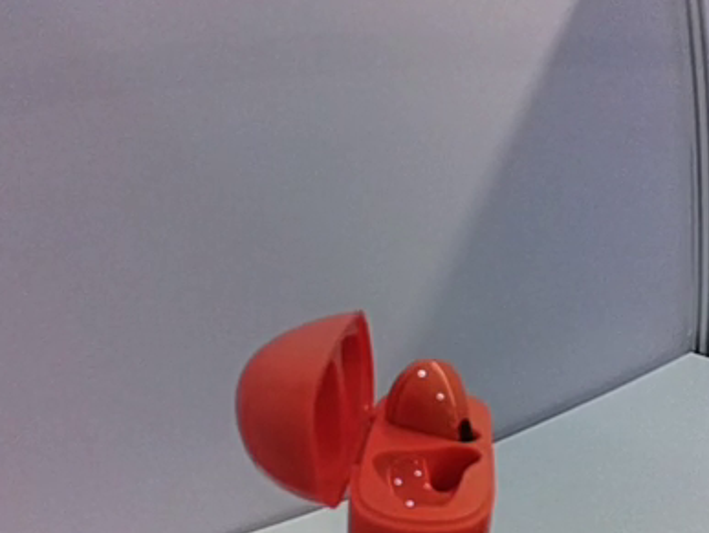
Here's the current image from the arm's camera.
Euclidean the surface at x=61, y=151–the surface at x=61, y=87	6 cm
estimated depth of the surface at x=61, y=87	51 cm
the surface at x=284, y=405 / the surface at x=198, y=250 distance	52 cm
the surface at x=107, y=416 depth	57 cm
